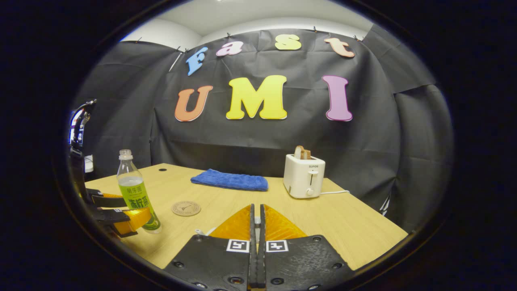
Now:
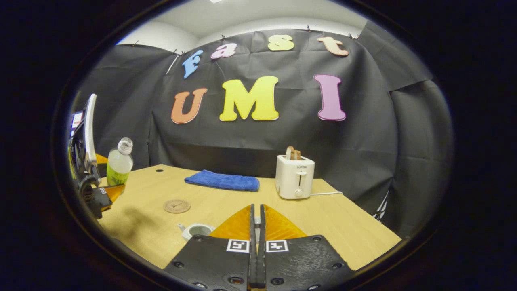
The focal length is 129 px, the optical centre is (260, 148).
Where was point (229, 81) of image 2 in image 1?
[236, 79]
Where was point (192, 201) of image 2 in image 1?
[201, 201]
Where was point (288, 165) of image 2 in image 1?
[300, 165]
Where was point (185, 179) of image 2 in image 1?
[192, 179]
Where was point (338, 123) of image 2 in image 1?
[345, 123]
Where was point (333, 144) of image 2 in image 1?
[339, 144]
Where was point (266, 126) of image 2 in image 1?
[274, 125]
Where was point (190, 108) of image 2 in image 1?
[195, 106]
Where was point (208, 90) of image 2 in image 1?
[214, 87]
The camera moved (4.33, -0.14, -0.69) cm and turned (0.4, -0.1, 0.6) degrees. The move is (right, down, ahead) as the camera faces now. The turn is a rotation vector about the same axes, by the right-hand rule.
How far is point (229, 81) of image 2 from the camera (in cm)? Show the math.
Same point in image 1: (236, 79)
Lens distortion: too large to triangulate
Depth by eye ≈ 71.5 cm
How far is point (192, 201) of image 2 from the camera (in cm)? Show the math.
Same point in image 1: (201, 201)
Lens distortion: too large to triangulate
Depth by eye ≈ 37.1 cm
